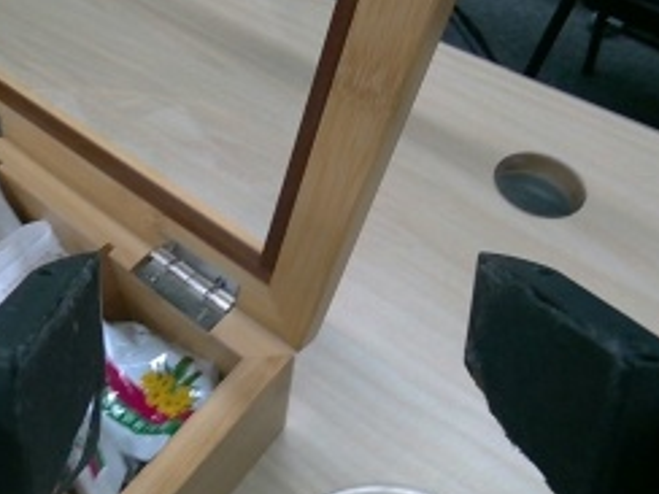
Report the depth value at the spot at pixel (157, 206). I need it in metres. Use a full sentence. The spot at pixel (157, 206) appears at a camera distance of 0.204m.
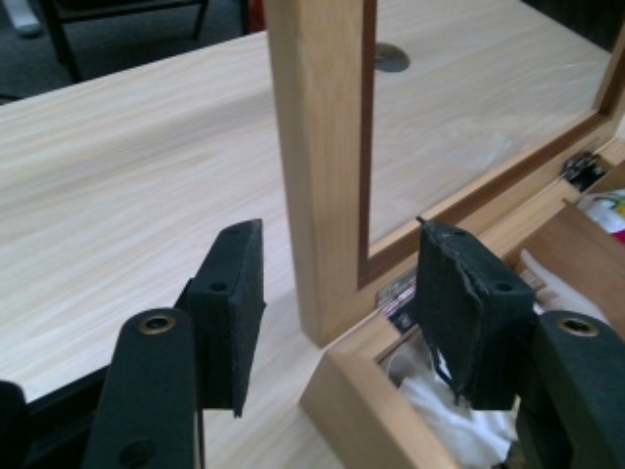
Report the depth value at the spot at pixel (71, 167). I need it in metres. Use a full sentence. The spot at pixel (71, 167) appears at a camera distance of 0.271m.
